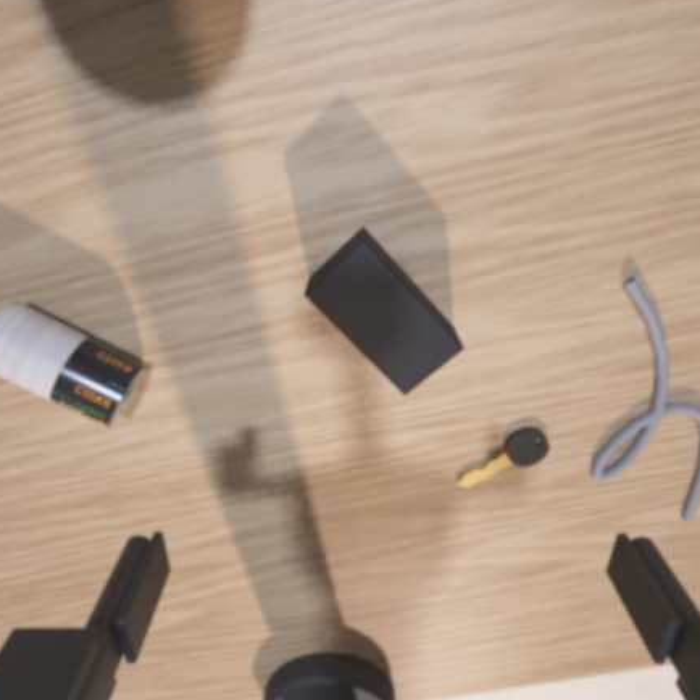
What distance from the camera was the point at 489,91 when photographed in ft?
0.718

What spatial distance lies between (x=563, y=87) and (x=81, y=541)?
332mm

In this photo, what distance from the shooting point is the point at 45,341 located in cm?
23.4

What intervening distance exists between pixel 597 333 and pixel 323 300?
0.133m

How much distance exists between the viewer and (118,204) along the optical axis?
0.237 meters

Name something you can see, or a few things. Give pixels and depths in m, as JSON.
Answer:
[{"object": "key", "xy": [512, 454], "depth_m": 0.280}, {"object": "battery", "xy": [57, 363], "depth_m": 0.233}, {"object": "box", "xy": [383, 312], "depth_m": 0.224}]

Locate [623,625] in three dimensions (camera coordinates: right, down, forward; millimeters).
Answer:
(171, 173, 333)

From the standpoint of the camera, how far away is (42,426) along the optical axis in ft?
0.920

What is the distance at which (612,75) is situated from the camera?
216 mm

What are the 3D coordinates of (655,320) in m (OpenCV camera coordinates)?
(0.139, -0.013, 0.249)

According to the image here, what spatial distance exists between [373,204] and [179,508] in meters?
0.195

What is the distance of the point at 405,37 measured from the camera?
0.697 feet

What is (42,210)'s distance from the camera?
23.8cm

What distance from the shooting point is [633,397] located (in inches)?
10.65

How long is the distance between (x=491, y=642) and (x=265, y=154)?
316 millimetres
